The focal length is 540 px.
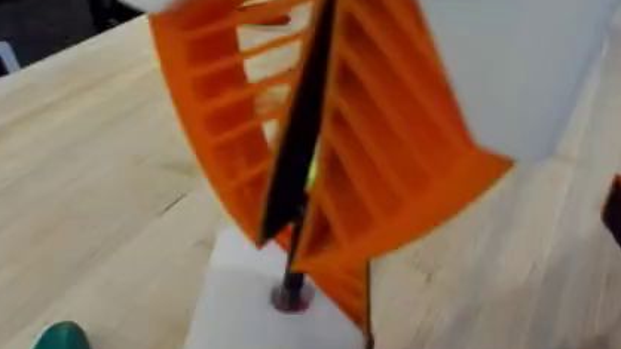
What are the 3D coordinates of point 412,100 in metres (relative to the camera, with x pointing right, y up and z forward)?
(0.021, 0.016, 0.112)

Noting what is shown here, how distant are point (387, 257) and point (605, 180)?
217 mm

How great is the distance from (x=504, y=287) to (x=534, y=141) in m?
0.30

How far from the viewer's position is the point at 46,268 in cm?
39.9

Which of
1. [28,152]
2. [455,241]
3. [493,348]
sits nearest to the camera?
[493,348]

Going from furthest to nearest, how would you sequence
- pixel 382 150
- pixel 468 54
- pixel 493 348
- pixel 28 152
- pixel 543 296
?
pixel 28 152 > pixel 543 296 > pixel 493 348 > pixel 382 150 > pixel 468 54

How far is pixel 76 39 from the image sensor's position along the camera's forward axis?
298.3cm

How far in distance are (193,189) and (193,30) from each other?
1.126 ft

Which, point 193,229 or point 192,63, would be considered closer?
point 192,63

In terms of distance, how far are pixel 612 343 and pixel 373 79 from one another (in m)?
0.30

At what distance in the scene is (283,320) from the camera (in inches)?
5.03

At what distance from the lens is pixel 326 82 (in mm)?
127

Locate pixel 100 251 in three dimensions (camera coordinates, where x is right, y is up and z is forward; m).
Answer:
(-0.151, -0.056, 0.409)

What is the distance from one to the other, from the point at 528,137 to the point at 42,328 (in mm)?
349

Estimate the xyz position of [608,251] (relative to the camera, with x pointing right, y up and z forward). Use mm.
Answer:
(221, -57, 385)

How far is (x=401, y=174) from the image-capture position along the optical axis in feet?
0.39

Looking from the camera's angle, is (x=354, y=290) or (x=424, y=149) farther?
(x=354, y=290)

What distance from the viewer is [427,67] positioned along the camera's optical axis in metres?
0.11

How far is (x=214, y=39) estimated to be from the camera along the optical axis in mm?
135

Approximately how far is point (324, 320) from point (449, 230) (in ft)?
0.98

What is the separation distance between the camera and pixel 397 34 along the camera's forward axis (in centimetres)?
10.7

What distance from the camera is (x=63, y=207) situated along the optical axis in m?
0.45

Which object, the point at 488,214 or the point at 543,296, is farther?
the point at 488,214
